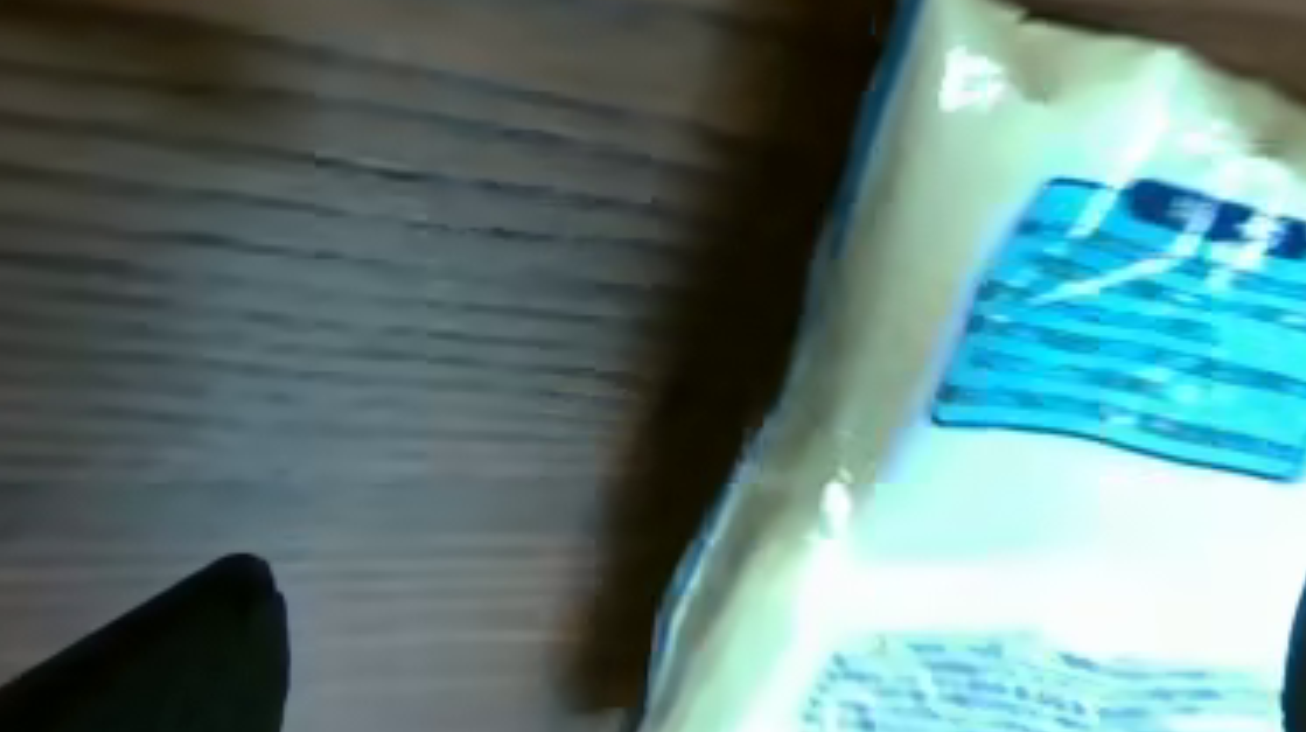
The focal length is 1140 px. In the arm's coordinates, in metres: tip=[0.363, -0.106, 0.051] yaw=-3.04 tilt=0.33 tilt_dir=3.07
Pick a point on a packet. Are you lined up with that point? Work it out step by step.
Packet: at (1220, 344)
Spot straight below the gripper: (606, 255)
Error right in the image ≈ 0.081 m
Error up in the image ≈ -0.016 m
Image right, in the arm's axes = (cos(yaw), sin(yaw)) = (cos(-3.04), sin(-3.04)) = (-0.995, -0.101)
Image up, in the arm's axes = (-sin(yaw), cos(yaw)) = (0.101, -0.995)
Move = error right · image right + error up · image up = 0.081 · (-0.995, -0.101) + (-0.016) · (0.101, -0.995) = (-0.082, 0.008) m
Goal = tip + move = (0.363, -0.106) + (-0.082, 0.008) = (0.281, -0.098) m
Distance to move = √((-0.082)² + 0.008²) = 0.082 m
Lined up (within 0.02 m)? 0.082 ≥ 0.02, so no
